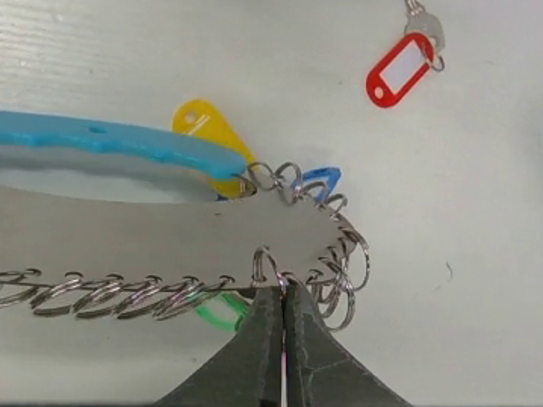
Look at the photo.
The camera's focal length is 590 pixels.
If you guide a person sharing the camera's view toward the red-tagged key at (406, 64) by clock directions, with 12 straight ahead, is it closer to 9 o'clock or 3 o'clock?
3 o'clock
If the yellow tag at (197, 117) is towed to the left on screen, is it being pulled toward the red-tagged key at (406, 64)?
no
